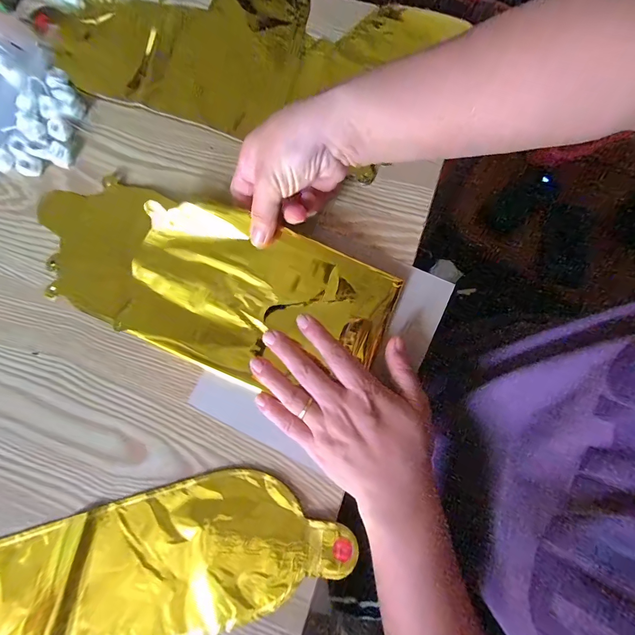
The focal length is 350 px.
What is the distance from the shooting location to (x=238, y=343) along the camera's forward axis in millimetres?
297

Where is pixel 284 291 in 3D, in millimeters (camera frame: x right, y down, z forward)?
(-28, -22, 296)

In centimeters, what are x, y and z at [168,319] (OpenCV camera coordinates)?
(-13.0, 0.2, 30.4)

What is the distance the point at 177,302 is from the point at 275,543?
21.0 centimetres

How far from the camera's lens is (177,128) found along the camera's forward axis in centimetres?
35.2

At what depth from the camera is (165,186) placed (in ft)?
1.11

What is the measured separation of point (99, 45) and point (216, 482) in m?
0.47

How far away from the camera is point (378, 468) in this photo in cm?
24.4

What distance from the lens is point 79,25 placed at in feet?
1.26

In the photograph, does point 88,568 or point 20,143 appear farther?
point 20,143

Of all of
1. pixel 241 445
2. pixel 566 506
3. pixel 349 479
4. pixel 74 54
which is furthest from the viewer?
pixel 74 54

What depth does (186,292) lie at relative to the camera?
1.007 ft

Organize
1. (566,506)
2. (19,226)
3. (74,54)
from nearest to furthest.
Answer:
(566,506)
(19,226)
(74,54)

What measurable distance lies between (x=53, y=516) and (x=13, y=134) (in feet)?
1.17

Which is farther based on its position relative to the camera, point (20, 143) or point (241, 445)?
point (20, 143)

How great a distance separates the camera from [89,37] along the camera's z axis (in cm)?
38.6

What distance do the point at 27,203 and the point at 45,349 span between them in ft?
0.48

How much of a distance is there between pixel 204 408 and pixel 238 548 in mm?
110

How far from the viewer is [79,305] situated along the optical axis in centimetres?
31.6

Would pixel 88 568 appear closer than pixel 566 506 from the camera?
No

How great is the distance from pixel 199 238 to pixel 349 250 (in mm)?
133

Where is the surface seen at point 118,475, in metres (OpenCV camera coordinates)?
(-0.163, 0.130, 0.287)

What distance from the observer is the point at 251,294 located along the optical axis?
11.76 inches
